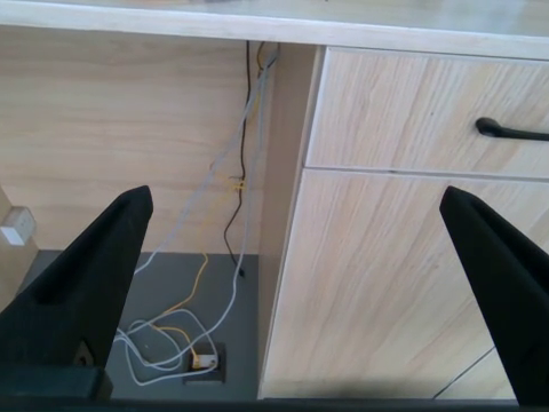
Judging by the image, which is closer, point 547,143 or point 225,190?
point 547,143

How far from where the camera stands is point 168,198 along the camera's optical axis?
1.13 m

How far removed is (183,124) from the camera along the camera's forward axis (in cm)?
95.2

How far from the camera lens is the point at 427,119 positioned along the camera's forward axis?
36.5cm

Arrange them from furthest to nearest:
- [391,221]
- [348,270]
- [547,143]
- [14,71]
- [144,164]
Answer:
[144,164]
[14,71]
[348,270]
[391,221]
[547,143]

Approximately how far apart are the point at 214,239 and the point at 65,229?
0.47 metres

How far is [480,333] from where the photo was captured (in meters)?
0.69

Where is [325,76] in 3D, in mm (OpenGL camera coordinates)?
(44, 108, -331)

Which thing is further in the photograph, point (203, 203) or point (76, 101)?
point (203, 203)

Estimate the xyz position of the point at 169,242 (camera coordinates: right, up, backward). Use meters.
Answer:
(-0.338, -0.122, -1.272)

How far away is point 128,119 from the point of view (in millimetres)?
946

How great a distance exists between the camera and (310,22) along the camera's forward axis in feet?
0.98

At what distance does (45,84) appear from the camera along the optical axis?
881 mm

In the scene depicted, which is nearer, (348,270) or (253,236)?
(348,270)

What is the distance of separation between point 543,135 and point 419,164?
10.9 cm

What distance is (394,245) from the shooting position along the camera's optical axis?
0.51 meters

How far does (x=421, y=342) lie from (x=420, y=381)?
0.21 m

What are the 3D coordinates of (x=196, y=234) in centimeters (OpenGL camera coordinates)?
(-24.6, -9.4, -124.1)

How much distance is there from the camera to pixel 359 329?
26.79 inches

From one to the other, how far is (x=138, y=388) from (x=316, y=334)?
2.013ft

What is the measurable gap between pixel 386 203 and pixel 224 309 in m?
0.85

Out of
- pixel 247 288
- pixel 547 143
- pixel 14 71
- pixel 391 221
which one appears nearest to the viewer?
pixel 547 143

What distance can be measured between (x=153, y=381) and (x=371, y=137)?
3.147 feet
